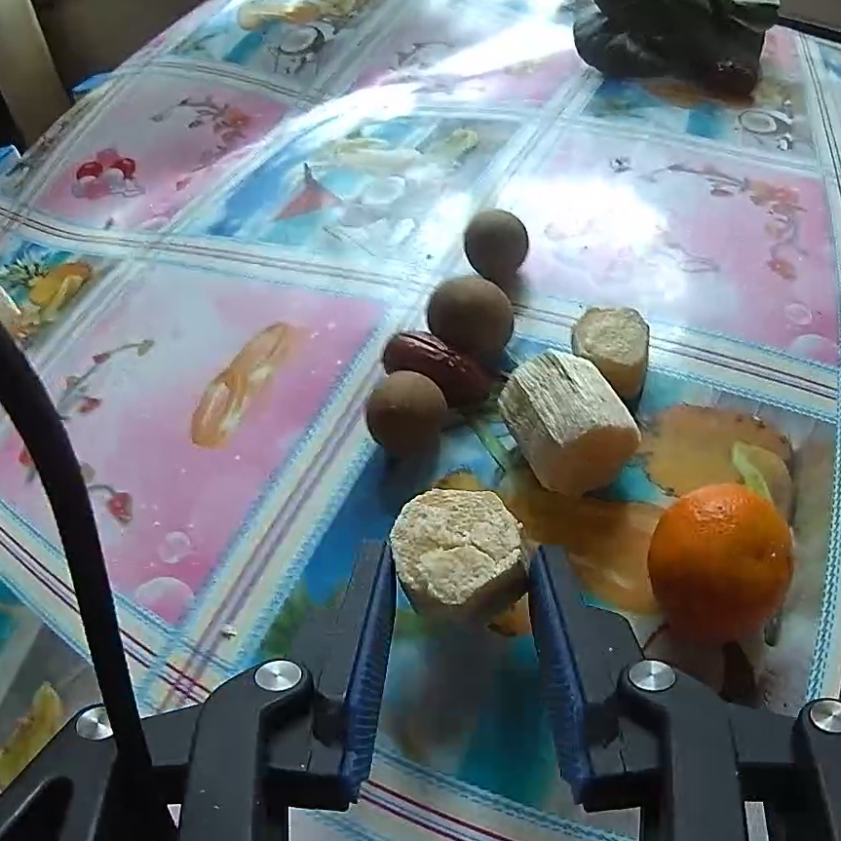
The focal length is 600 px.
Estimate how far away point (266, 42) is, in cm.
34.0
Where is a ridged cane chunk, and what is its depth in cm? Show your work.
Pixel: (567, 421)
Edge pixels: (526, 360), (609, 485)
Apparent span = √((609 − 526)² + (485 − 360)²) = 150 px
True span ≈ 3.7 cm
Depth = focal length × true span / apparent span = 600 × 3.7 / 150 = 14.8 cm
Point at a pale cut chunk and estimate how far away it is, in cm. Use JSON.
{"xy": [459, 558], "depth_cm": 11.6}
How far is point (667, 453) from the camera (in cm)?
15.5
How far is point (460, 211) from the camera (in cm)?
23.3
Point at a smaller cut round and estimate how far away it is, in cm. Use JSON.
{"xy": [609, 334], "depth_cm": 16.4}
